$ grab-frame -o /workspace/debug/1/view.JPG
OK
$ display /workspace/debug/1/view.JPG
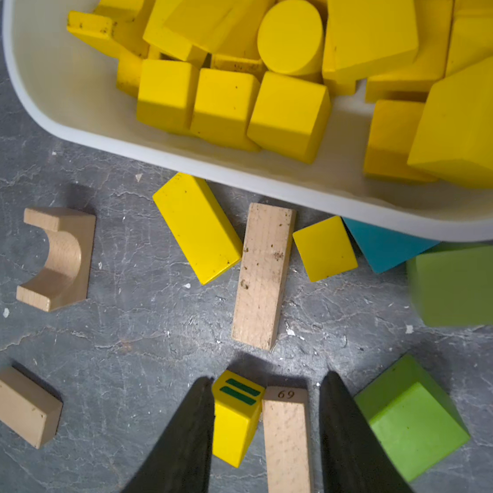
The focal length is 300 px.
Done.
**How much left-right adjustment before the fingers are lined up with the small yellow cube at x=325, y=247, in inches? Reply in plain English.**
Best guess: 1.1in right.

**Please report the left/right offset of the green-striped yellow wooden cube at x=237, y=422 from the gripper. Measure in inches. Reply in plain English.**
0.6in left, roughly.

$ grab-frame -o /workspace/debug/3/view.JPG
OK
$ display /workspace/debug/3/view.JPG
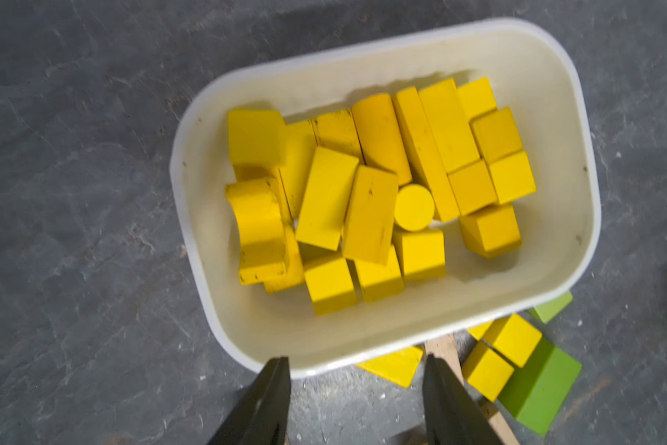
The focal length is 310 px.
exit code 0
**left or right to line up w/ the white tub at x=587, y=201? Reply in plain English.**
Going by the photo, right.

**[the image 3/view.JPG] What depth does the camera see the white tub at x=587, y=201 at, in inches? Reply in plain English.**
It's roughly 7.7in from the lens.

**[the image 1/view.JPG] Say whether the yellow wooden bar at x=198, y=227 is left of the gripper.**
yes

